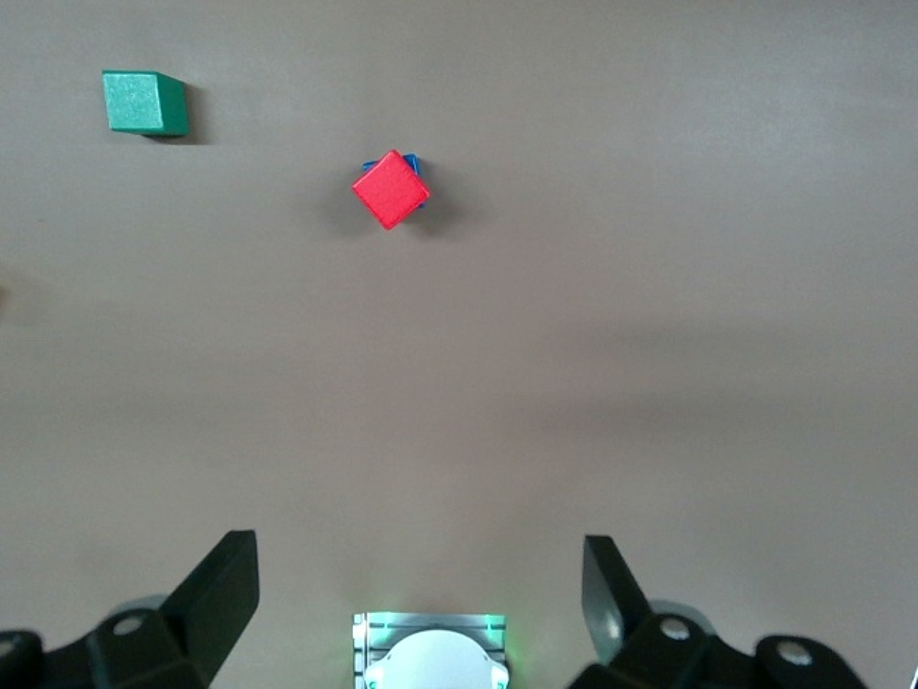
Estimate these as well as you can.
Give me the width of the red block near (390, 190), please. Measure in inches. 2.0in
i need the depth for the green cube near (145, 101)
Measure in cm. 48.8cm
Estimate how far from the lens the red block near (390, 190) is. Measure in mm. 473mm
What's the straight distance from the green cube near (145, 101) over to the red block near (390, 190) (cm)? 23.7cm
